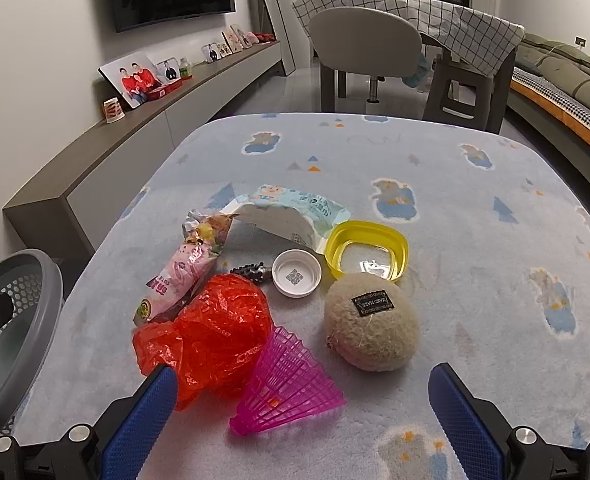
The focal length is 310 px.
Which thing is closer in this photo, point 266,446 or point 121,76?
point 266,446

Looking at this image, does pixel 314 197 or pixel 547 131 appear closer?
pixel 314 197

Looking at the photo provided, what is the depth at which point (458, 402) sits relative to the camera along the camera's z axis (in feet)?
0.256

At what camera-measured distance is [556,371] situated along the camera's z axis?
0.176 meters

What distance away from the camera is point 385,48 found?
2.610ft

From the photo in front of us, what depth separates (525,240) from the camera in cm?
29.5

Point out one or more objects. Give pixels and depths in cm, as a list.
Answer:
- felt ball (370, 321): 18.4 cm
- red plastic bag (205, 334): 17.1 cm
- bench (479, 348): 20.4 cm
- pink shuttlecock (286, 382): 16.4 cm

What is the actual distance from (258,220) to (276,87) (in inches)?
100.96

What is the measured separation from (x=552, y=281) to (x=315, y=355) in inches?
10.42

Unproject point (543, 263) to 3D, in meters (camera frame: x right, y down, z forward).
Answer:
(0.276, 0.014, 0.267)

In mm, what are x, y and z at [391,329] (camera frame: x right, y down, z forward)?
(60, 54, 181)

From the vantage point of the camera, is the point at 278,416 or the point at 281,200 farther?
the point at 281,200

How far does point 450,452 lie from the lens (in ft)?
0.490

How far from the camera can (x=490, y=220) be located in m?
0.322

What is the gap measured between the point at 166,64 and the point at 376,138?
1261 millimetres

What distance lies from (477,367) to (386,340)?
9.0cm

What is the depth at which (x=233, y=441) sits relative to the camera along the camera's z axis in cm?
16.8

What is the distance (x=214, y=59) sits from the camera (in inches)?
66.81
